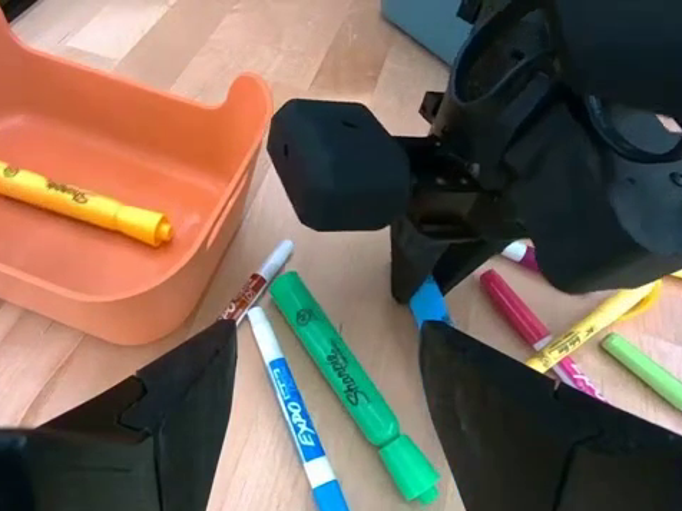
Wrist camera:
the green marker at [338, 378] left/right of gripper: Right
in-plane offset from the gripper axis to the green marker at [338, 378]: Right 0.7 inches; down 2.8 inches
